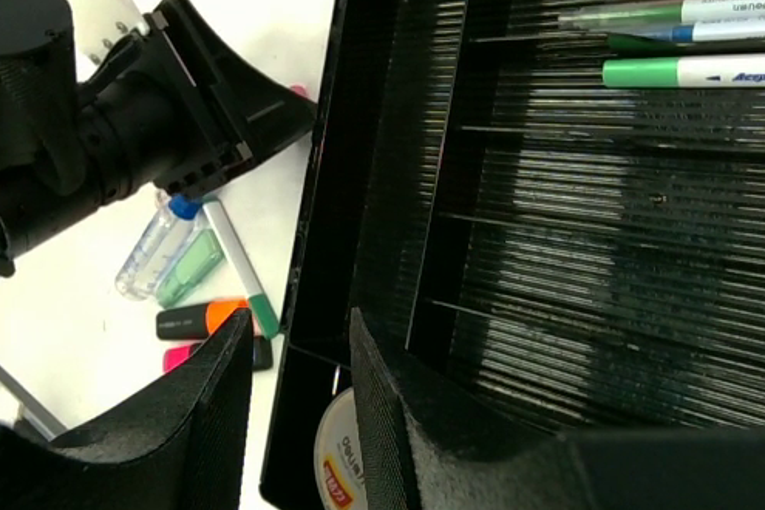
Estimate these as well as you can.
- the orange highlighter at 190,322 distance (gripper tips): 31.8 centimeters
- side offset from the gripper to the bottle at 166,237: 10.8 centimeters left
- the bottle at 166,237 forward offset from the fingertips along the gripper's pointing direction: 21.5 centimeters
